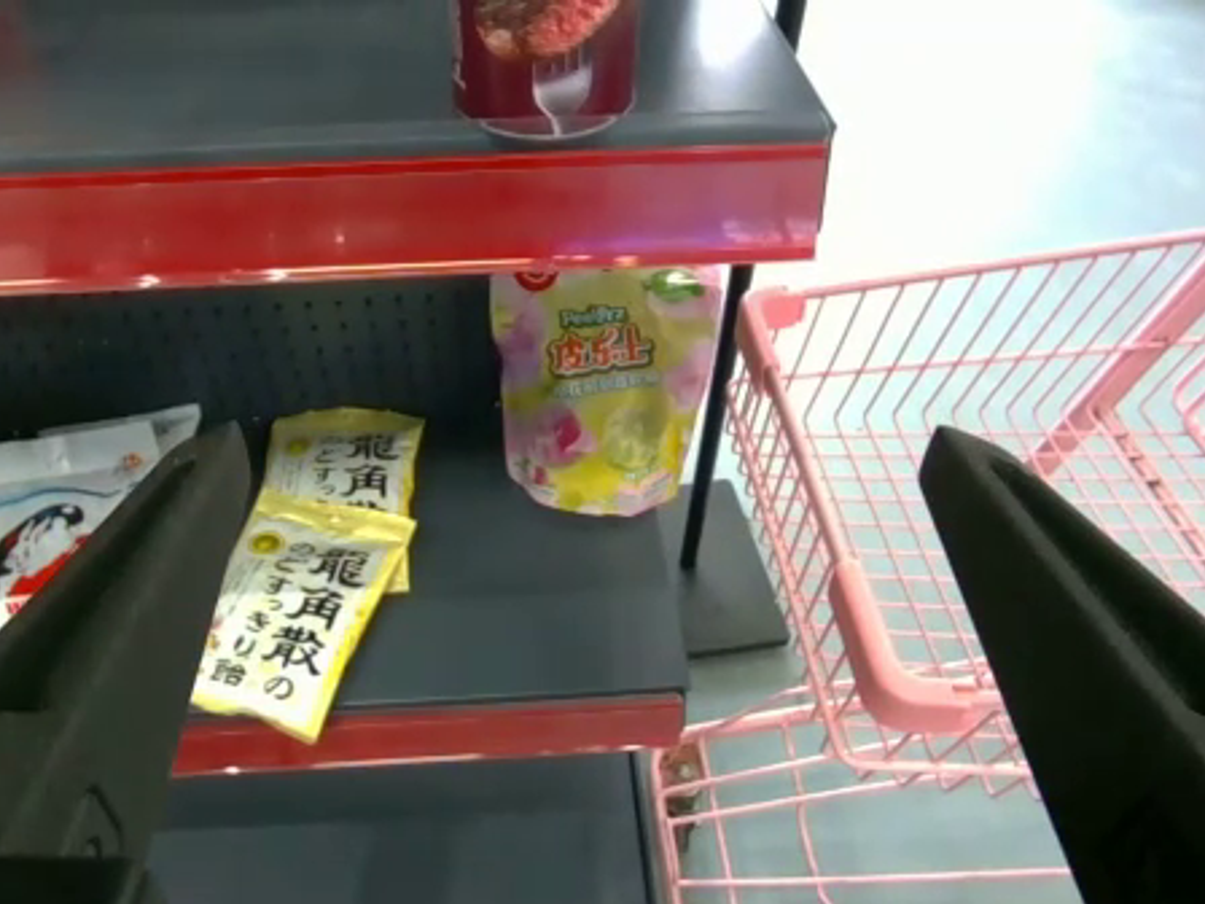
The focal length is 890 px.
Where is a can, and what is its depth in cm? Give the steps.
Position in the image: (544, 49)
Endpoints: (455, 71), (636, 71)
Size in the image = 636 − 455 = 181 px
True size ≈ 5.9 cm
Depth = focal length × true size ÷ size in the image = 890 × 5.9 ÷ 181 = 29.0 cm
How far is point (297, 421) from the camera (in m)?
0.79
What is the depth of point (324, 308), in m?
0.72
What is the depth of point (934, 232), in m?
2.10
